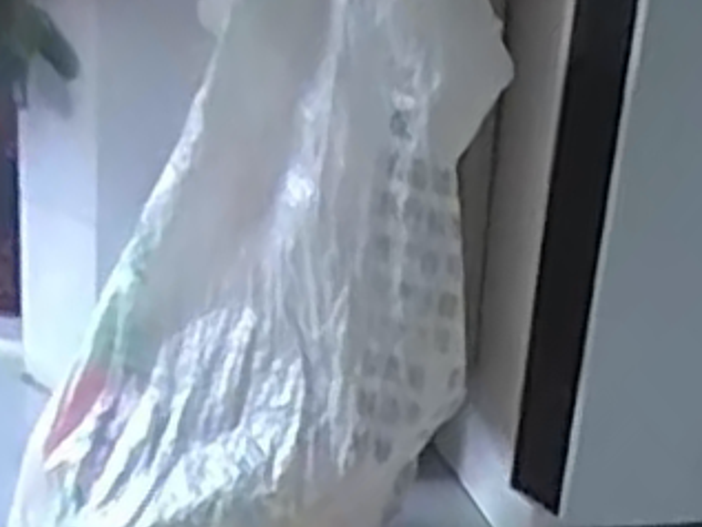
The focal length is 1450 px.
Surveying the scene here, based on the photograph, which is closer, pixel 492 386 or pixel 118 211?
pixel 492 386

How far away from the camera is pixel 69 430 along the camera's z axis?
131.3cm

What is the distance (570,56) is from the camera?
1.415m

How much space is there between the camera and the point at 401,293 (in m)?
1.184

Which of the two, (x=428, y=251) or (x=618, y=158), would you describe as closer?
(x=428, y=251)

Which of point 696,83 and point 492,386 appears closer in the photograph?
point 696,83

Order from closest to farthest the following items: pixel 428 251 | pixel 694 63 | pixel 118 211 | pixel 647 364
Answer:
pixel 428 251 < pixel 694 63 < pixel 647 364 < pixel 118 211

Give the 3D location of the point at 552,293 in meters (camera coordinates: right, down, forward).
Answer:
(0.205, 0.031, 1.492)

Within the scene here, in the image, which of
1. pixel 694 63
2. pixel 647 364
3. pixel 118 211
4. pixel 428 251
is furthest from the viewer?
pixel 118 211

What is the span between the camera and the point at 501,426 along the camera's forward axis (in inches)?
62.97

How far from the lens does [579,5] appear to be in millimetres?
1396

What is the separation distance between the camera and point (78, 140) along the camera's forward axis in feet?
5.538

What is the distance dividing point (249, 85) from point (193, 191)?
0.346 ft

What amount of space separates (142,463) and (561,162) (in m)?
0.508

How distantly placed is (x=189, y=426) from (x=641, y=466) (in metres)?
0.536

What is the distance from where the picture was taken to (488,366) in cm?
158.5

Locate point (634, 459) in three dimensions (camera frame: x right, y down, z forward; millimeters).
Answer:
(300, 208, 1551)

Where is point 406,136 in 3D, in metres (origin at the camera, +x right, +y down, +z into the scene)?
(0.043, -0.100, 1.153)

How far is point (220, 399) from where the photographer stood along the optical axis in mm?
1268

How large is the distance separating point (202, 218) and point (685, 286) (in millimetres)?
527

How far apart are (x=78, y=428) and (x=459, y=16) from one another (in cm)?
50.7

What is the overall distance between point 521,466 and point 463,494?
102 mm

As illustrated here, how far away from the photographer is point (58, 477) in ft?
4.331
